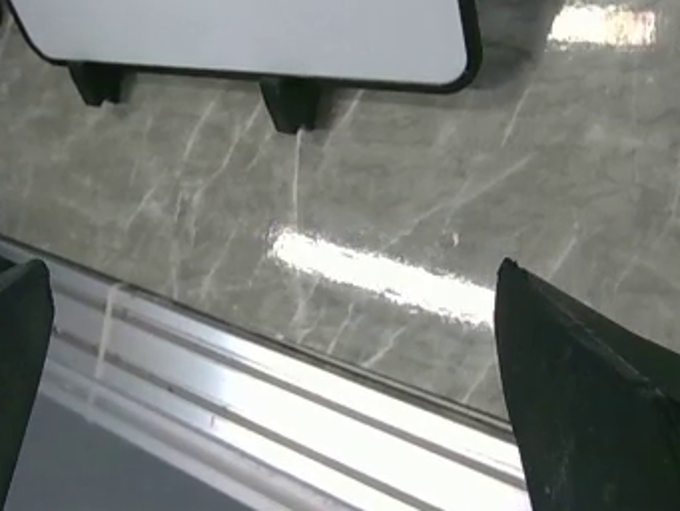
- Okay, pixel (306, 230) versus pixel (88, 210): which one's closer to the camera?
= pixel (306, 230)
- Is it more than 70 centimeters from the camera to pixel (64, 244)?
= nope
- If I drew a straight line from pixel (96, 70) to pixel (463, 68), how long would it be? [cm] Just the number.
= 24.0
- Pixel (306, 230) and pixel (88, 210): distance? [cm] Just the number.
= 17.1
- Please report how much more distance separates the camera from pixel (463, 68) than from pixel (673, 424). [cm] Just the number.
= 24.5
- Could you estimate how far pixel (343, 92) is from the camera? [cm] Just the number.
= 39.2
